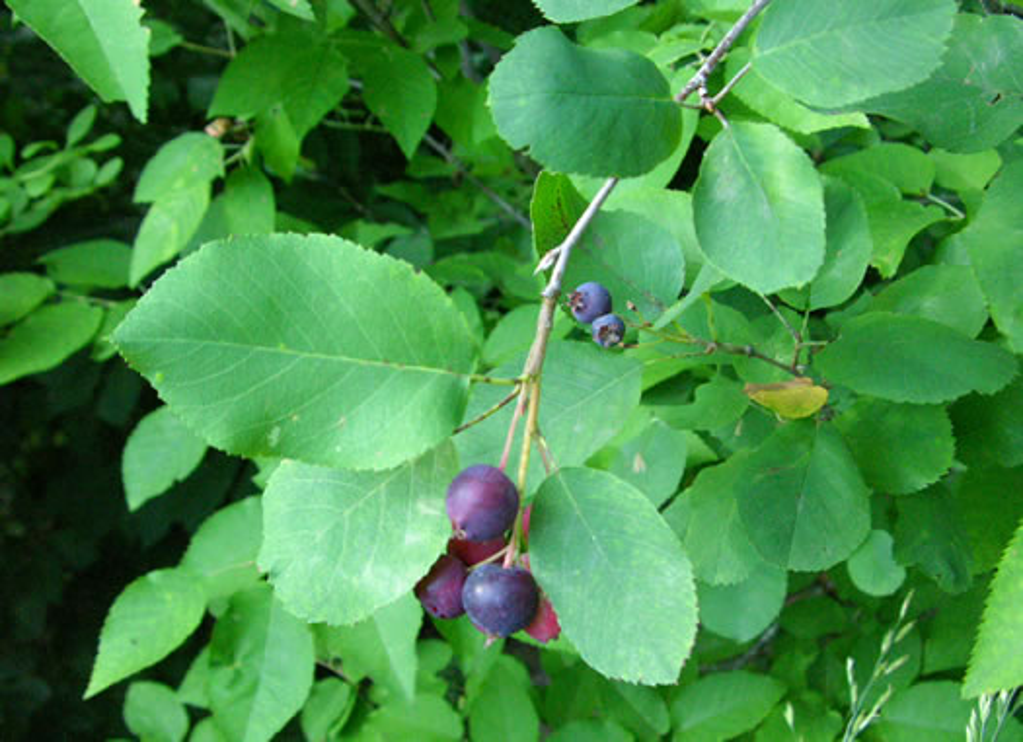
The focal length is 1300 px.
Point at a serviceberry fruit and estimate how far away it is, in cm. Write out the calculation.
Pixel: (501, 598)
Edge pixels: (462, 593), (538, 606)
Span in the image = √((538 − 462)² + (606 − 593)²) = 77 px
Actual span ≈ 1.1 cm
Depth = focal length × actual span ÷ span in the image = 1300 × 1.1 ÷ 77 = 18.6 cm
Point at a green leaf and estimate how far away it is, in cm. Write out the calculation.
Pixel: (304, 351)
Edge pixels: (125, 320), (464, 378)
Span in the image = √((464 − 125)² + (378 − 320)²) = 344 px
Actual span ≈ 4.8 cm
Depth = focal length × actual span ÷ span in the image = 1300 × 4.8 ÷ 344 = 18.1 cm
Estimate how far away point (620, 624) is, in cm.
17.8
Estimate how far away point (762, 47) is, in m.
0.199
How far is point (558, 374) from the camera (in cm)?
21.7
